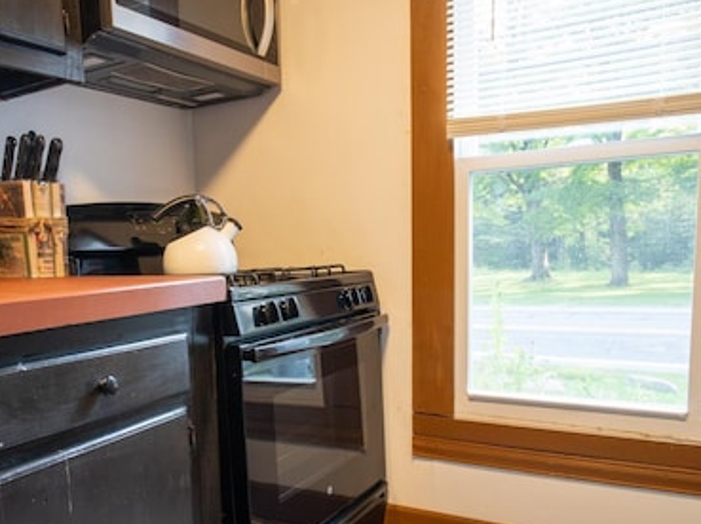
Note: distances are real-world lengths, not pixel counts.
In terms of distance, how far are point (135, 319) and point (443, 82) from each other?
1.13 metres

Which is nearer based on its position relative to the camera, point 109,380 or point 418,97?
point 109,380

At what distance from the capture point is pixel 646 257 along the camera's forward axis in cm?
151

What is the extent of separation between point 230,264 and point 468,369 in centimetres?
82

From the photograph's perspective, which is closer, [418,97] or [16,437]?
[16,437]

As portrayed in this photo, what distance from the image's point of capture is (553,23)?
156cm

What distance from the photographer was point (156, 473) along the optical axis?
1.09 meters

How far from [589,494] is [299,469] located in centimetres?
84

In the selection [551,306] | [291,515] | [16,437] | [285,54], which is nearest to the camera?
[16,437]

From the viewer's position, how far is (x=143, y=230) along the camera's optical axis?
1569 millimetres

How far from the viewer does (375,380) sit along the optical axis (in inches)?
70.1

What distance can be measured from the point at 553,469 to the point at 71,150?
1746 millimetres

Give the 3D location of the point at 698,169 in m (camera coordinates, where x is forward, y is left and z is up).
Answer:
(1.44, -0.89, 0.23)

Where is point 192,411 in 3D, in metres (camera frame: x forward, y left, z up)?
(1.19, 0.34, -0.32)

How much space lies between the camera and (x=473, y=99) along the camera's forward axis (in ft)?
5.50

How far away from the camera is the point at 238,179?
2.08m

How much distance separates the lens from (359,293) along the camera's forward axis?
1.70 metres

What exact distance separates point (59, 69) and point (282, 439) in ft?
3.43

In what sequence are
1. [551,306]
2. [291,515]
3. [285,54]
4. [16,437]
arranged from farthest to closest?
[285,54] → [551,306] → [291,515] → [16,437]

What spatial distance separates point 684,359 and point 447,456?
2.42 feet

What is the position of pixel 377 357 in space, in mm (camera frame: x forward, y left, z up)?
(1794, -85, -314)

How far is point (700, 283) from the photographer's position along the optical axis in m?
1.44

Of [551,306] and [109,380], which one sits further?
[551,306]
